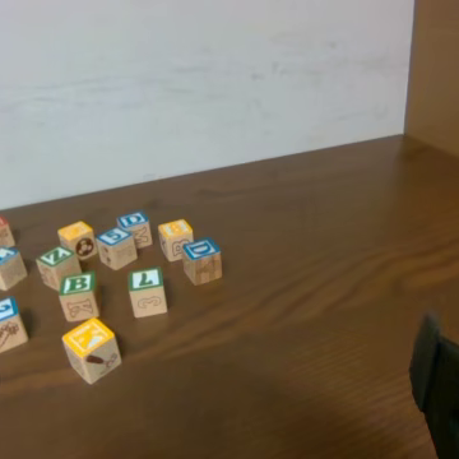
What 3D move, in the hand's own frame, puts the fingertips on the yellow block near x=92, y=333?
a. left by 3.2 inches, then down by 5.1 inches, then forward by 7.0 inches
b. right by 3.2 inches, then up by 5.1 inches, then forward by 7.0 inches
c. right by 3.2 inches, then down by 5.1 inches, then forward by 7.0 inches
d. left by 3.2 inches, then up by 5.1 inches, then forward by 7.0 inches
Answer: a.
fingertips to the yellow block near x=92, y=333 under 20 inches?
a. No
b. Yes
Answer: b.
